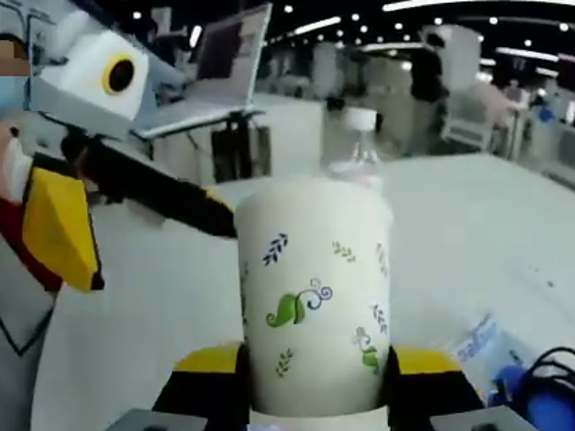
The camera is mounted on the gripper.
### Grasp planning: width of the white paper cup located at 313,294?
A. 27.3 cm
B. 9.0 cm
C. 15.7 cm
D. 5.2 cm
D.

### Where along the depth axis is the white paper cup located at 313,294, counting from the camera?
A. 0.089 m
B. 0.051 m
A.

